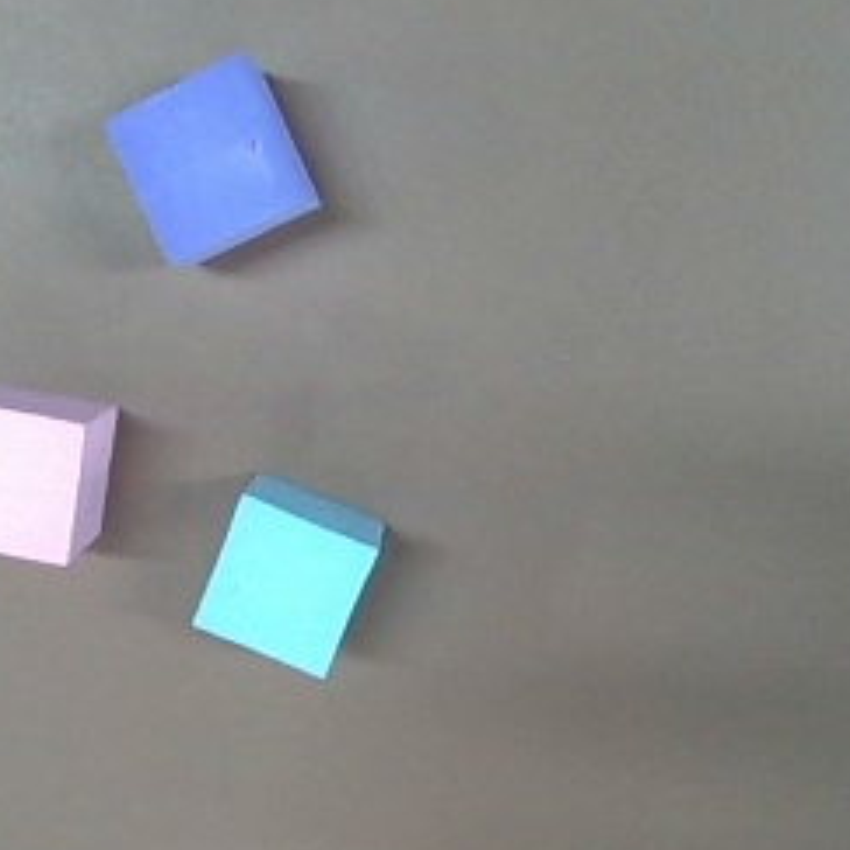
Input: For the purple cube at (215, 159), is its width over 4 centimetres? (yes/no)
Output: yes
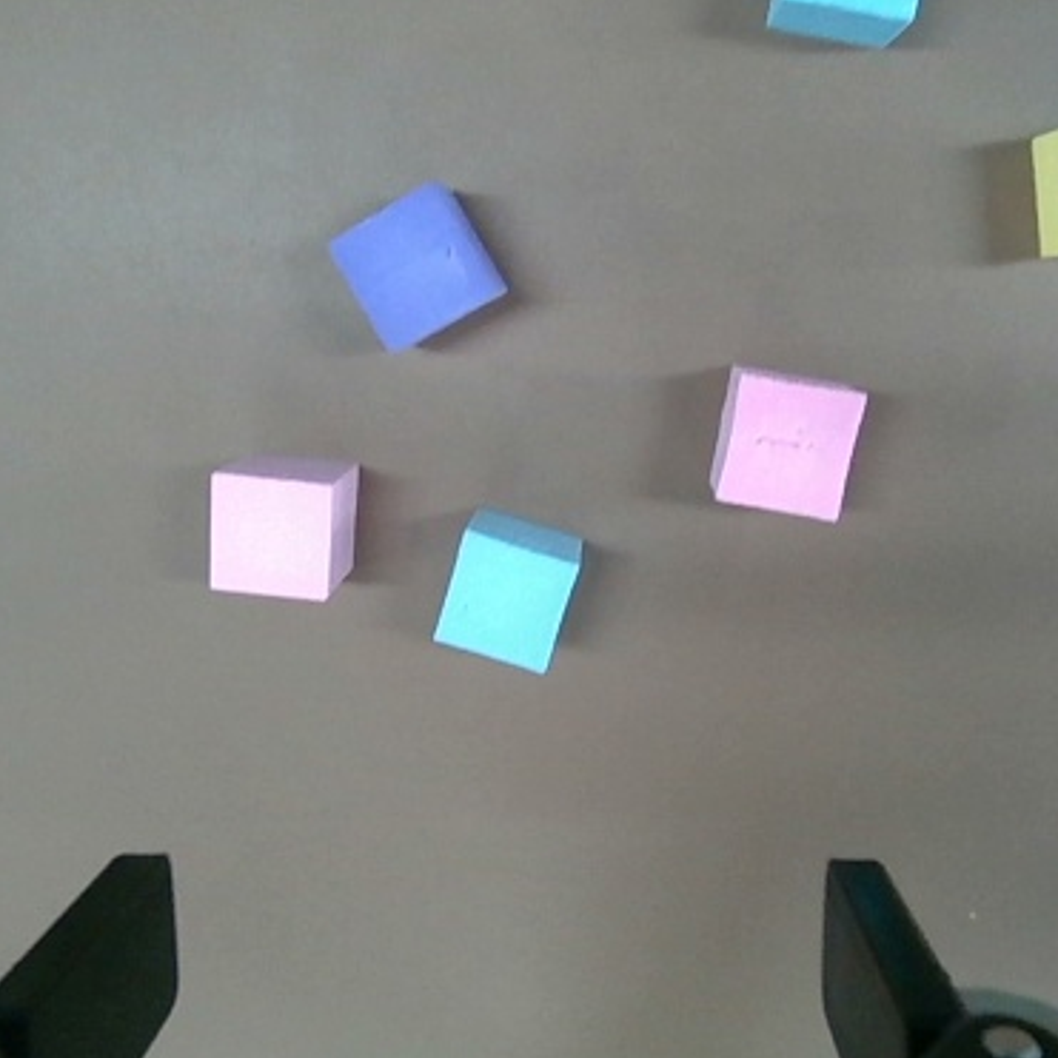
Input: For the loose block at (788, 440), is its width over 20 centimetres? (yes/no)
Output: no
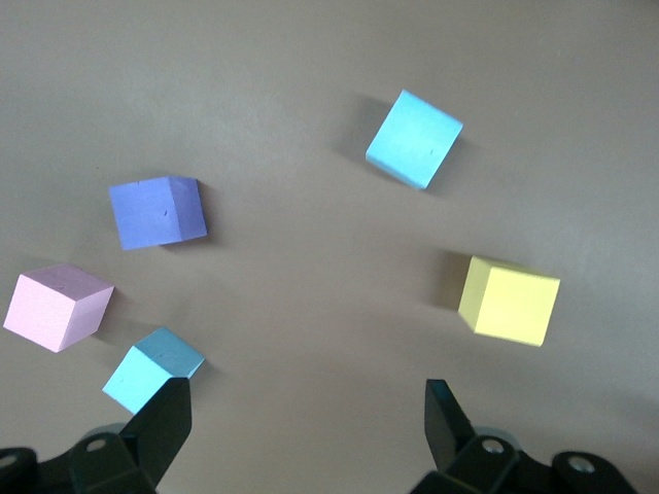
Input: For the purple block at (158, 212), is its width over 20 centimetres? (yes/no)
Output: no
